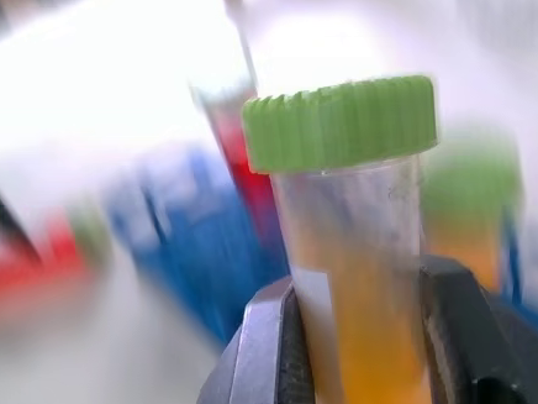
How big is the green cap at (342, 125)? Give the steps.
Actual size ≈ 3.0 cm
Endpoints: (247, 142), (434, 109)
Apparent size = √((434 − 247)² + (142 − 109)²) = 190 px
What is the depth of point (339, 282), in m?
0.082
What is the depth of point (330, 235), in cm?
7.9
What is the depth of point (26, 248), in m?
0.320
